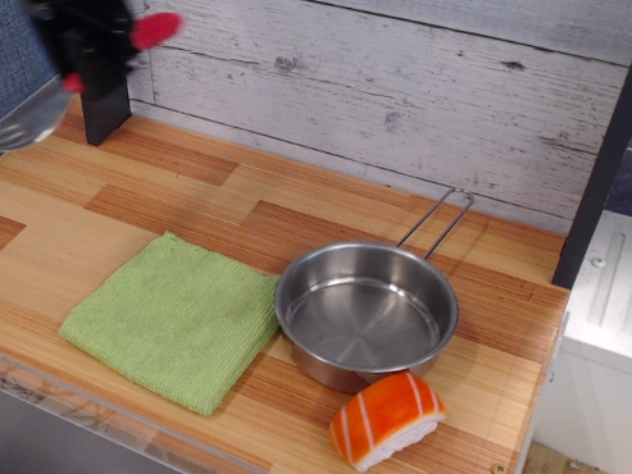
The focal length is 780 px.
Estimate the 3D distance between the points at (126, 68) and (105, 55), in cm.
1.7
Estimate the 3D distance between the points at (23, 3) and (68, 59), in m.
0.042
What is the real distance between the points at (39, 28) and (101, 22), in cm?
6.2
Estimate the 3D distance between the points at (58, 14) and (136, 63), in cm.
5.7
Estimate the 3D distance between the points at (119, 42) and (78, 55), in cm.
2.5
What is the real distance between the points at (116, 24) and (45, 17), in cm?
6.2
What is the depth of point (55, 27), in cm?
42.3
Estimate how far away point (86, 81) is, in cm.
42.0
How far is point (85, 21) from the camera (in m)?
0.391
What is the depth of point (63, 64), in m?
0.443
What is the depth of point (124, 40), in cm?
38.0
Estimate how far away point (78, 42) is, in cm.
39.1
